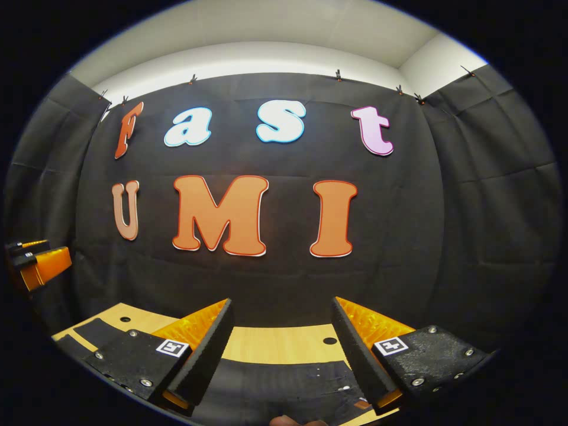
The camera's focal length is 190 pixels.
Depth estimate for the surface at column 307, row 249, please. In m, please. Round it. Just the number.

0.63

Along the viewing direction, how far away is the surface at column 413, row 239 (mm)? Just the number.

662

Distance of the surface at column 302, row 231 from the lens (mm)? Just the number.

627

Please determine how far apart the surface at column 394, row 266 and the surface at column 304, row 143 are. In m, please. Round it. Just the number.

0.66

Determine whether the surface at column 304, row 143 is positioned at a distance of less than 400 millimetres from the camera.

No

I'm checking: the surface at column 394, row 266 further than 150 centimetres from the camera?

No

